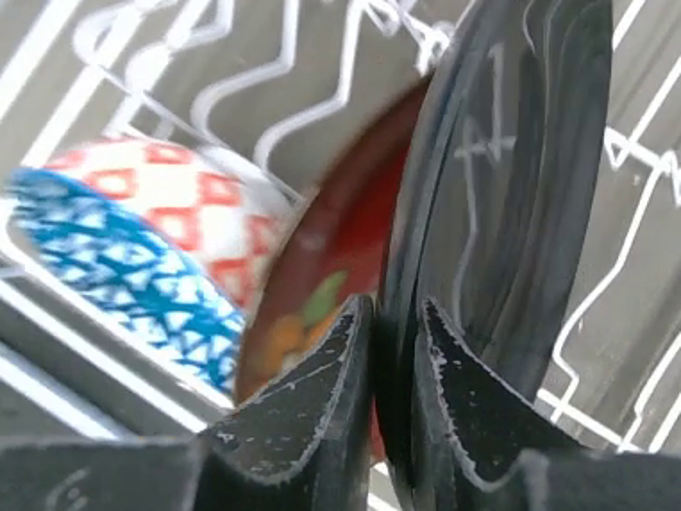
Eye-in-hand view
estimated depth of the black plate at pixel [510, 154]: 184mm
Distance (the blue-patterned bowl at pixel [127, 251], the red patterned plate at pixel [319, 267]): 63mm
the red patterned plate at pixel [319, 267] farther than point [433, 133] by: 76mm
range to the blue-patterned bowl at pixel [127, 251]: 220mm
point [569, 399] to point [242, 217] depth separation: 82mm
range to point [669, 283]: 304mm
range to point [56, 351]: 346mm
